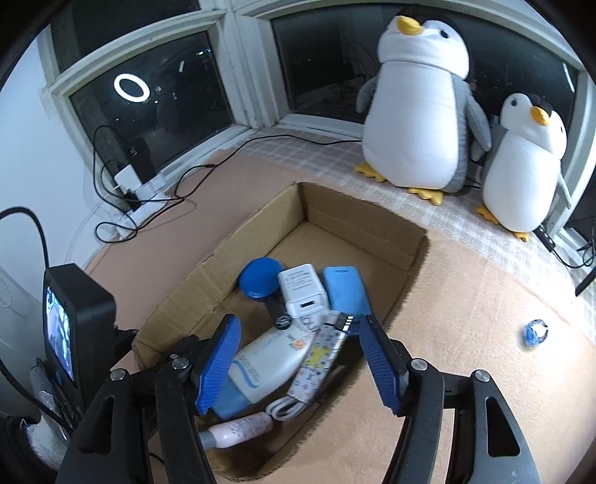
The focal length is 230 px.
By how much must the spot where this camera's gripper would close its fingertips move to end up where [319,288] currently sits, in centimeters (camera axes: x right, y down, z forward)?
(1.7, -1.1, 6.9)

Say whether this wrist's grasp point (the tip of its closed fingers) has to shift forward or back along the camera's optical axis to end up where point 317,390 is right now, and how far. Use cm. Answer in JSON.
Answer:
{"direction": "forward", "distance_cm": 2.6}

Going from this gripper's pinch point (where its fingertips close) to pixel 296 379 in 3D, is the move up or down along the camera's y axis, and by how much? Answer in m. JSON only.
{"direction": "down", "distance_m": 0.058}

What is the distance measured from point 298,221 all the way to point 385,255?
118 millimetres

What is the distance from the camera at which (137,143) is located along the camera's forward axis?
341 millimetres

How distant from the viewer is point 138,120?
1.147ft

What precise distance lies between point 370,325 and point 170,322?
19.7 cm

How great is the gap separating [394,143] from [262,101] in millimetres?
402

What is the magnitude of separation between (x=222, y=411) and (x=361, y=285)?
6.90 inches

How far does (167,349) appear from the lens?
0.690 ft

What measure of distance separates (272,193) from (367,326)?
30.1 cm

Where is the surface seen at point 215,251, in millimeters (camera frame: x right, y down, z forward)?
(-82, -7, 219)

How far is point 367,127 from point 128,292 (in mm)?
457

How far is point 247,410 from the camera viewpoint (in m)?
0.166

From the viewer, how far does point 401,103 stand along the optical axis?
0.229 meters

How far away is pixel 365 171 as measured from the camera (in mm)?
353

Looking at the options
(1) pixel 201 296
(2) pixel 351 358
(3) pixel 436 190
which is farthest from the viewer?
(3) pixel 436 190

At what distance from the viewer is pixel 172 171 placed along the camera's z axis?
0.460 meters

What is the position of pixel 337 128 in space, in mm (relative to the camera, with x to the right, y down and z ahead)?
(87, -295, 458)

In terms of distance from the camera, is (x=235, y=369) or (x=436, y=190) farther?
(x=436, y=190)

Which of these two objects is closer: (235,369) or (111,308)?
(111,308)

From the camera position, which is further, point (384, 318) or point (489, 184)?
point (489, 184)

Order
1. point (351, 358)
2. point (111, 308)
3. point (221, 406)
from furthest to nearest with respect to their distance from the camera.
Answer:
1. point (351, 358)
2. point (221, 406)
3. point (111, 308)

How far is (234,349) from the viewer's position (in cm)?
10.6

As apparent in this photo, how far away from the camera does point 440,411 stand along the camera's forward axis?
0.157 ft

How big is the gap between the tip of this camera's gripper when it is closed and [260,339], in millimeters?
79

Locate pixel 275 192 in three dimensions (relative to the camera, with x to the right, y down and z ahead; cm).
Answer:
(-3.8, -10.7, 35.9)
